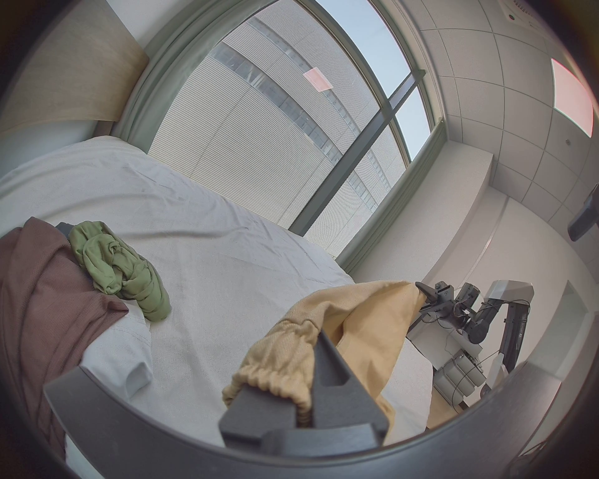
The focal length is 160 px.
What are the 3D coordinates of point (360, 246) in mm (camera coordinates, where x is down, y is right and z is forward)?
(77, 727, 1871)

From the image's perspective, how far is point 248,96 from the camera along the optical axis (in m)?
0.812

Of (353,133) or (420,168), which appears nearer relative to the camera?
(353,133)

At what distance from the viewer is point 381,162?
5.240 ft

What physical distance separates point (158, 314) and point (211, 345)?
0.102 meters

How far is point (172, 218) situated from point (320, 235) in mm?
1430

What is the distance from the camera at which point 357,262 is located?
1.995 metres

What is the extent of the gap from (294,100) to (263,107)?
0.790ft

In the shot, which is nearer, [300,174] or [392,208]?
[300,174]

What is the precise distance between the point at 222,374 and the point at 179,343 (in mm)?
84

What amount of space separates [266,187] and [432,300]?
4.010 feet

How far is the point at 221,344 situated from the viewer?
0.783 ft

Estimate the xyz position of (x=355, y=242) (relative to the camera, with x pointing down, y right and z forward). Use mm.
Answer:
(28, 658, 1845)

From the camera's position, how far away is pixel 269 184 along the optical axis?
1.222 metres

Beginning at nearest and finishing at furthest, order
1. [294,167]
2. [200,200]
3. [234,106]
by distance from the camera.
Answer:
[200,200]
[234,106]
[294,167]

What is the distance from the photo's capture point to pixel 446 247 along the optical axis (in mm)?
1513

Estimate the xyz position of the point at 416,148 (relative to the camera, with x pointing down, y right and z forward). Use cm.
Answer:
(-129.2, 165.2, 178.4)

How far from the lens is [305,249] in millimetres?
1173

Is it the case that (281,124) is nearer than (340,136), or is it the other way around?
(281,124)

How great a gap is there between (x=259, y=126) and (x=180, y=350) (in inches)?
48.51

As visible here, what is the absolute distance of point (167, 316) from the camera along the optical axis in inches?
8.26

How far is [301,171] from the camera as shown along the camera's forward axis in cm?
131.3

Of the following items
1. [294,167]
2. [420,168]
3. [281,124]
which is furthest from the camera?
[420,168]
